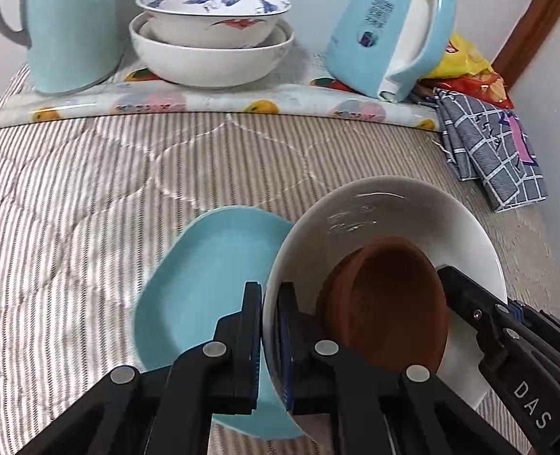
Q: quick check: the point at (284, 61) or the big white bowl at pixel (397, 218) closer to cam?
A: big white bowl at pixel (397, 218)
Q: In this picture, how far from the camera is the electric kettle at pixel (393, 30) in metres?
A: 0.295
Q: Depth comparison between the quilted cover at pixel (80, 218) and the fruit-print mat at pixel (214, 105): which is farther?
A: fruit-print mat
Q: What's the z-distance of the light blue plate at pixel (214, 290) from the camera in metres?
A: 0.204
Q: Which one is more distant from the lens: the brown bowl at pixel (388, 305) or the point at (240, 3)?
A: point at (240, 3)
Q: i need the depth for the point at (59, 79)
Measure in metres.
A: 0.243
